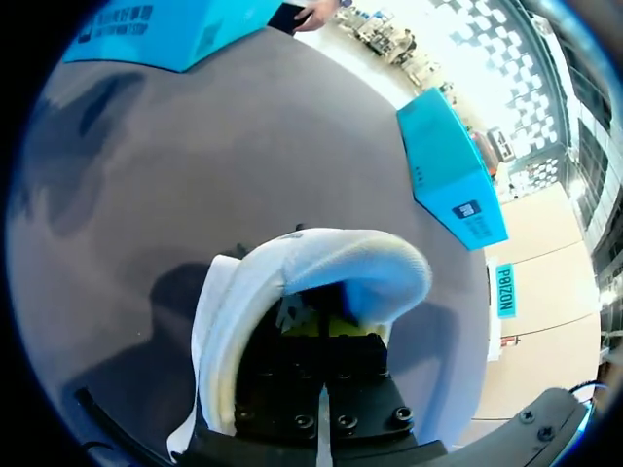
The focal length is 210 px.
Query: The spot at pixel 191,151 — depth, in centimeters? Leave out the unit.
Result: 13.6
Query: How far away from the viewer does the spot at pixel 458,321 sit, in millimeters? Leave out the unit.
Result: 360
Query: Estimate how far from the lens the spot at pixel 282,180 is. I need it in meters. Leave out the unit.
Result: 0.185
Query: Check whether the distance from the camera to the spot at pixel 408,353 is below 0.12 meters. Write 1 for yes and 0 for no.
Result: 0
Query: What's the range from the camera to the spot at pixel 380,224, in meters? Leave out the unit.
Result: 0.256
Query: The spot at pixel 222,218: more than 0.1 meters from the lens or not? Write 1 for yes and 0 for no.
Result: 1
